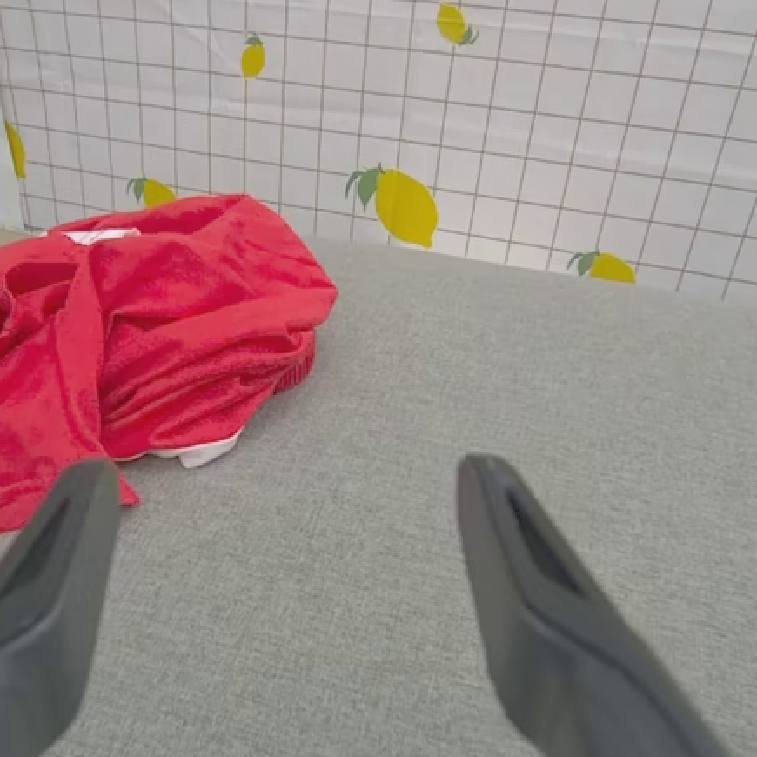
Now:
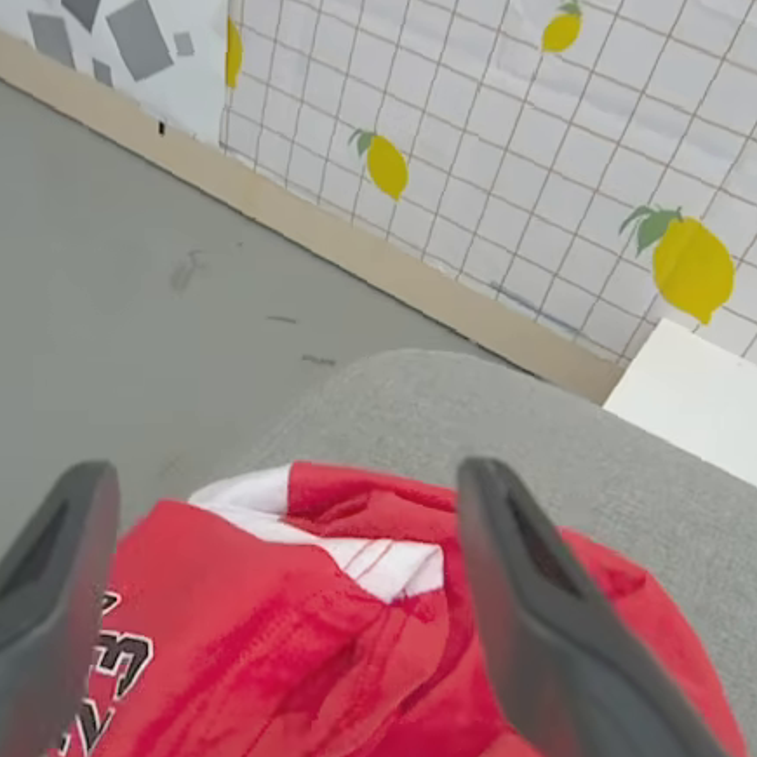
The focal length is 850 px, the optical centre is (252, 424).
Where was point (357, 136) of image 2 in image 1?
[132, 185]
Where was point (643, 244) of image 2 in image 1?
[364, 200]
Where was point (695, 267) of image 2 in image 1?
[406, 205]
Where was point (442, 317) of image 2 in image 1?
hidden
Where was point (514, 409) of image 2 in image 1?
hidden
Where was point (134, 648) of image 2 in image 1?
out of view
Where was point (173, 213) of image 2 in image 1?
hidden
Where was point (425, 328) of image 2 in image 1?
hidden
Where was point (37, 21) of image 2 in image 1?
out of view
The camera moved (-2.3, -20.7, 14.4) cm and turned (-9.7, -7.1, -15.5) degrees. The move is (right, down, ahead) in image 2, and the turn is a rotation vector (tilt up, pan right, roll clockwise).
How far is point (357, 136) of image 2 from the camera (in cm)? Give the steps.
In image 1: (132, 185)
Lens distortion: small
Corrected for the turn = (132, 185) rotated by (9.7, 7.1, 15.5) degrees = (325, 13)
Shift in y = 13 - 136 = -123 px
Pixels from centre = 13 - 424 = -411 px
Depth = (focal length * move down - pixels from centre * move ahead) / shift = (850 * (-20.7) - (-411) * 14.4) / (-123) = (-17595 - (-5918.4)) / (-123) = -11676.6 / (-123) = 94.9 cm
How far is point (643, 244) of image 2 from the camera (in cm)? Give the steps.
In image 1: (364, 200)
Lens distortion: small
Corrected for the turn = (364, 200) rotated by (9.7, 7.1, 15.5) degrees = (565, 87)
Shift in y = 87 - 244 = -157 px
Pixels from centre = 87 - 424 = -337 px
Depth = (focal length * move down - pixels from centre * move ahead) / shift = (850 * (-20.7) - (-337) * 14.4) / (-157) = (-17595 - (-4852.8)) / (-157) = -12742.2 / (-157) = 81.2 cm
